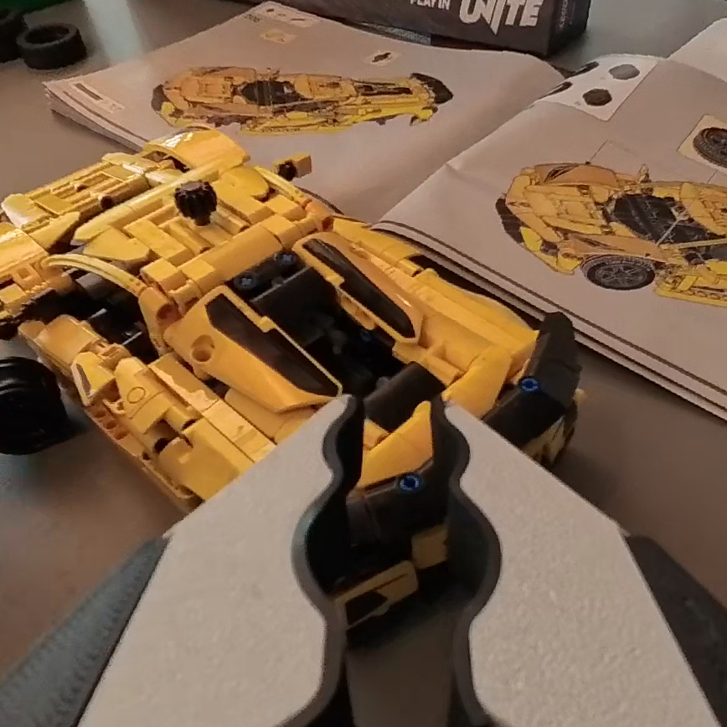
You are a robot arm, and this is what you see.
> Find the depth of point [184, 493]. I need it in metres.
0.219
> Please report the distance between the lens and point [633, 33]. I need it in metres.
0.493
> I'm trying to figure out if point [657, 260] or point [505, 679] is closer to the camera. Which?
point [505, 679]
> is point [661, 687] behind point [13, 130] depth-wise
no
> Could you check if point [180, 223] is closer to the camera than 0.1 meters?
no
